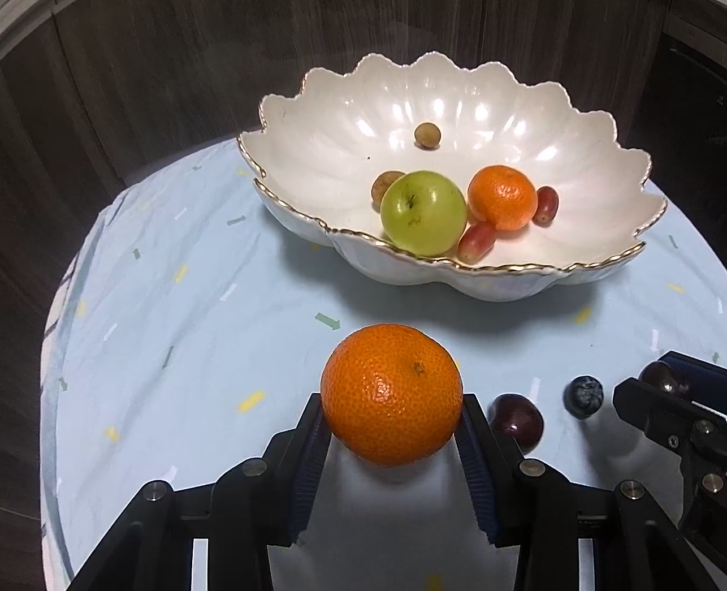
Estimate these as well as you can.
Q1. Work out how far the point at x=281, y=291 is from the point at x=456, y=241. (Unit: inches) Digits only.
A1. 4.1

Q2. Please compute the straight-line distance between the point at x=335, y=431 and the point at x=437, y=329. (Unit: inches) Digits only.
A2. 3.9

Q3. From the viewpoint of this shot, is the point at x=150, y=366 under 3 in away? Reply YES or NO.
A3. NO

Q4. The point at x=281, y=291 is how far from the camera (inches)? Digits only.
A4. 8.0

